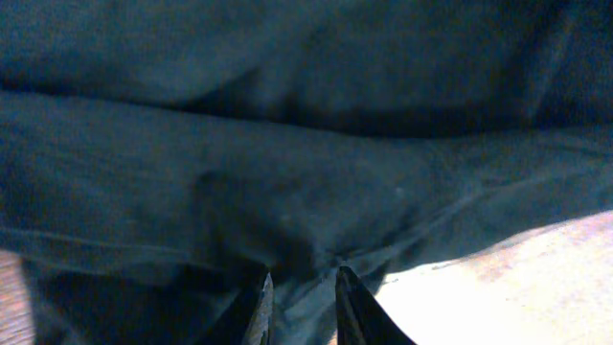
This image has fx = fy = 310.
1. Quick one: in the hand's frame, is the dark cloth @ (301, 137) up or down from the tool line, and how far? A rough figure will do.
In the end effector's frame, the vertical correction needed to align with the dark cloth @ (301, 137) is 3 cm up.
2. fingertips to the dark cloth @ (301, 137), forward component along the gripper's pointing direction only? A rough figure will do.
The dark cloth @ (301, 137) lies ahead of the gripper tips, along the gripper axis, by 4 cm.
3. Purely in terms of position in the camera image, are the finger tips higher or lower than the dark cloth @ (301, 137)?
In the camera image, the finger tips appear lower than the dark cloth @ (301, 137).
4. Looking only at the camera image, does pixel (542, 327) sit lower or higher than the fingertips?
In the camera image, pixel (542, 327) appears lower than the fingertips.
